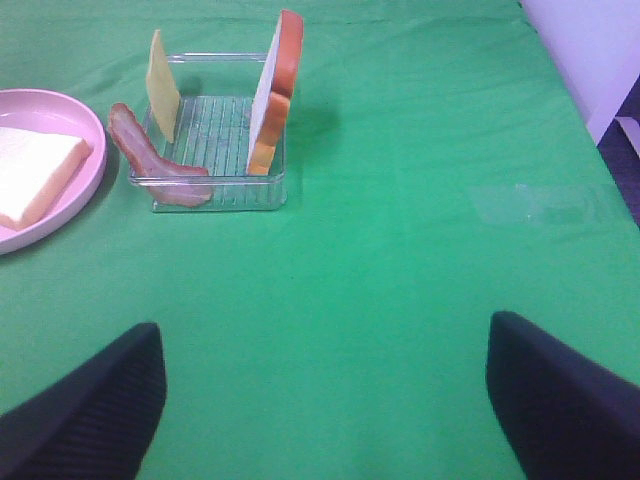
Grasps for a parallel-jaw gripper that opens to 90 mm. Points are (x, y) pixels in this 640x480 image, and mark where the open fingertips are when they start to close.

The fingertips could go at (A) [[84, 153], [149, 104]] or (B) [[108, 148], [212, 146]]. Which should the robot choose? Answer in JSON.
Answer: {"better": "B", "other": "slips"}

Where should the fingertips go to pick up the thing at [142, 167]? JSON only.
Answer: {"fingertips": [[189, 161], [197, 213]]}

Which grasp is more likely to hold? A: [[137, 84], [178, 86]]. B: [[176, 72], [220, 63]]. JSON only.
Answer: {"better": "A", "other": "misses"}

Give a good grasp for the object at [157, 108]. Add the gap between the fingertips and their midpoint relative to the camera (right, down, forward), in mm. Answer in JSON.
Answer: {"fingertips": [[135, 83], [183, 76]], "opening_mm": 47, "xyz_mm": [-160, -142, 500]}

